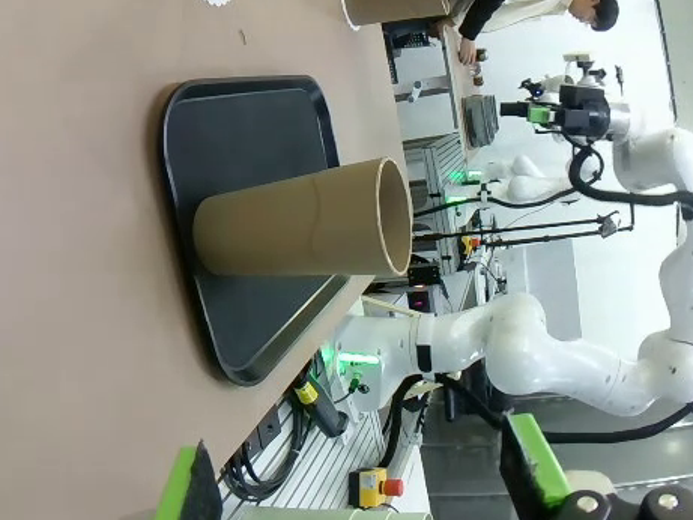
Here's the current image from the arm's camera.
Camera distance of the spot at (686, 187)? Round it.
About 80 centimeters
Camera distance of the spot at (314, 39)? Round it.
About 69 centimeters
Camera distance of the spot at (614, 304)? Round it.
About 329 centimeters
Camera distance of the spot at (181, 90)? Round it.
About 39 centimeters
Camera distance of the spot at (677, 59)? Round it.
About 370 centimeters
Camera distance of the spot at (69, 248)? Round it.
About 30 centimeters
